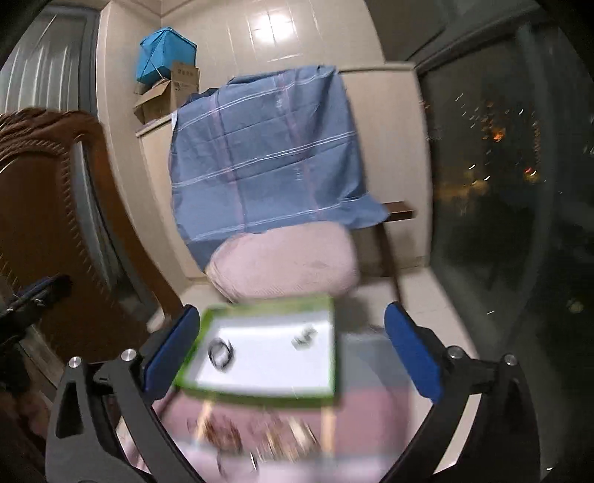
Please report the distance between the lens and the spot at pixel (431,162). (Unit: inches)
The depth is 37.5 in.
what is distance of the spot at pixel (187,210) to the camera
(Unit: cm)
Depth: 103.1 cm.
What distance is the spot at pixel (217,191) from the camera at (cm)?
Estimated at 105.6 cm.
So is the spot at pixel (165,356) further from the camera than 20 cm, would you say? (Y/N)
N.
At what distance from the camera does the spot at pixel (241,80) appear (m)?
Depth: 1.061 m.
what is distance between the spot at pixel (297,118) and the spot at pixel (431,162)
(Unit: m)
Just about 0.695 m.
